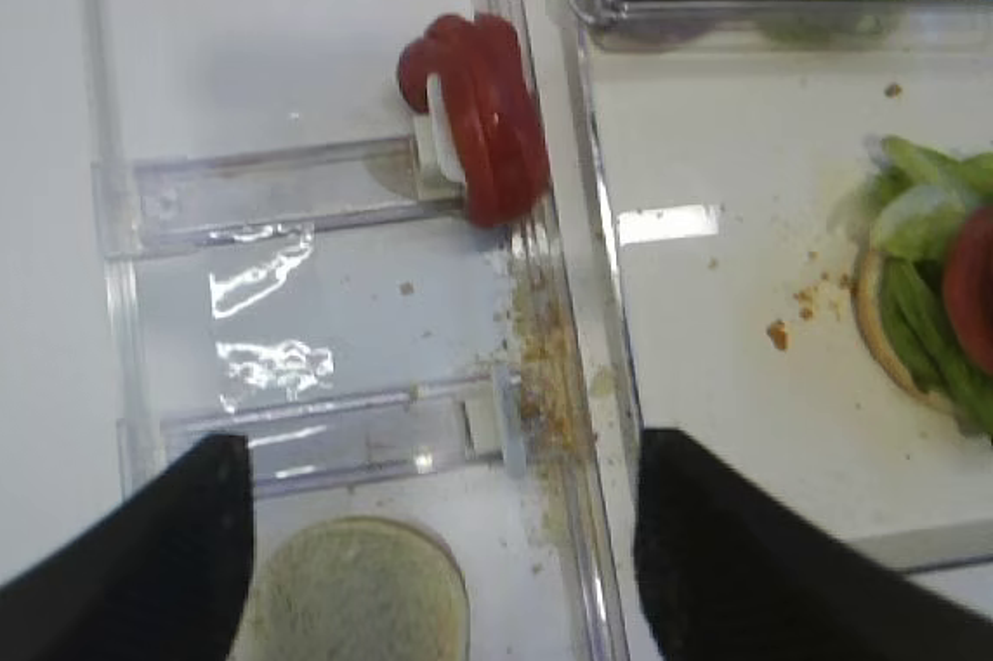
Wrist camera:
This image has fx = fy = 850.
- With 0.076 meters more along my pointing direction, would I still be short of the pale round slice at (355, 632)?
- yep
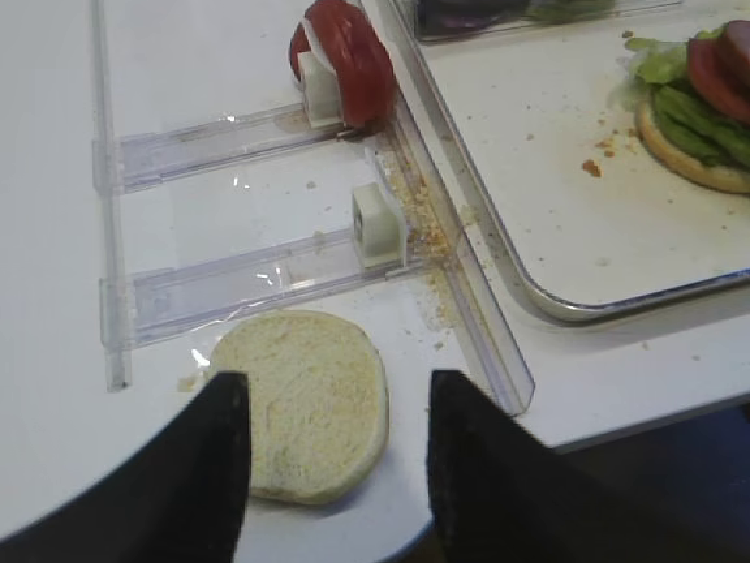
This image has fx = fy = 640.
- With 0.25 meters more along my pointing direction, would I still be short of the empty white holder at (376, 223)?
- nope
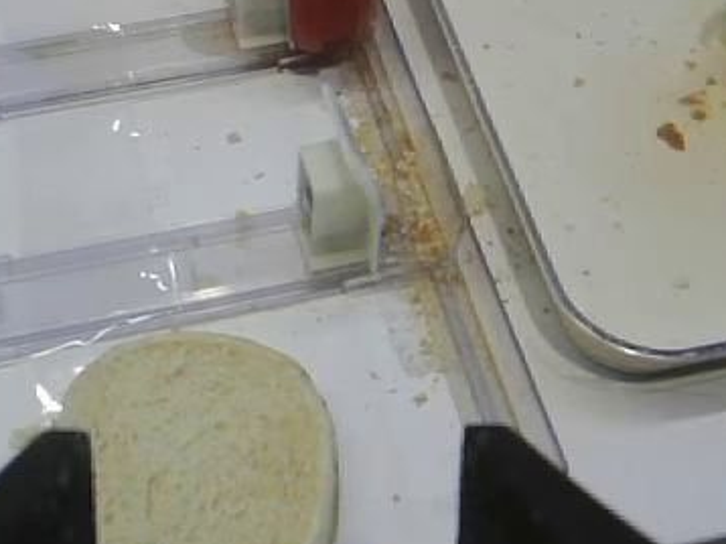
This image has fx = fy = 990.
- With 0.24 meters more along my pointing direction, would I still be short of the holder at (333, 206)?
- nope
